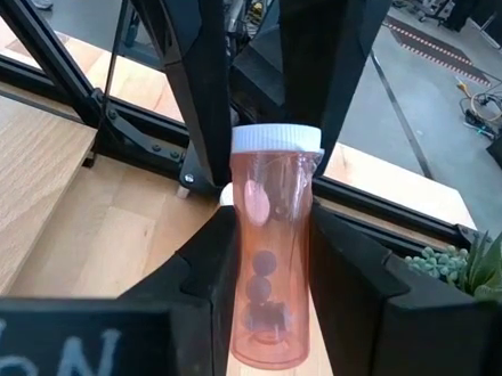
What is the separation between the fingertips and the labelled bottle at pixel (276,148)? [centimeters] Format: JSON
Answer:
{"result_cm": 3.0}
